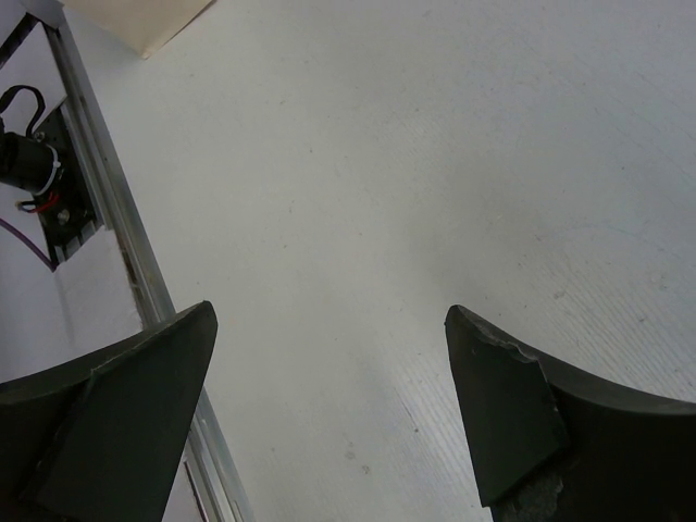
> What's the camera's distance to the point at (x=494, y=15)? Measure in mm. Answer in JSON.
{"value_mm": 331}
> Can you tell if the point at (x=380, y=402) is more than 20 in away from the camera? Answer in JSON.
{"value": false}
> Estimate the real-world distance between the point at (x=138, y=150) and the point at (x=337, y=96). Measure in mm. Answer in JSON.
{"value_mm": 259}
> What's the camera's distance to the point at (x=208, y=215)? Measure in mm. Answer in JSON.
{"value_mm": 422}
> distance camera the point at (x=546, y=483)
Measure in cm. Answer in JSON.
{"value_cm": 7.7}
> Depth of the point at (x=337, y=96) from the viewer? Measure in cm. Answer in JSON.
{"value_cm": 38.2}
